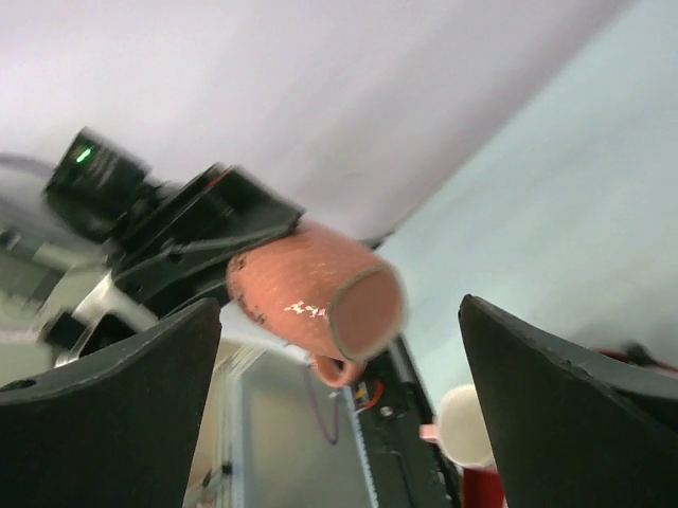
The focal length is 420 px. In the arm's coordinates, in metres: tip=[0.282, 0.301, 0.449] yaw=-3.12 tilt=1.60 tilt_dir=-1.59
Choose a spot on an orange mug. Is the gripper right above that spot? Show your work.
Orange mug: at (311, 286)
Where the gripper would land: (675, 496)
Offset right in the image ≈ -0.027 m
Offset up in the image ≈ 0.028 m
Image right, in the arm's axes = (cos(yaw), sin(yaw)) = (cos(-3.12), sin(-3.12)) = (-1.000, -0.022)
Image up, in the arm's axes = (-sin(yaw), cos(yaw)) = (0.022, -1.000)
Move = offset right × image right + offset up × image up = -0.027 × (-1.000, -0.022) + 0.028 × (0.022, -1.000) = (0.028, -0.027) m
Target = tip + move = (0.282, 0.301) + (0.028, -0.027) = (0.310, 0.274) m
Distance to move = √(0.028² + (-0.027)²) = 0.039 m
Lined up (within 0.02 m)? 0.039 ≥ 0.02, so no
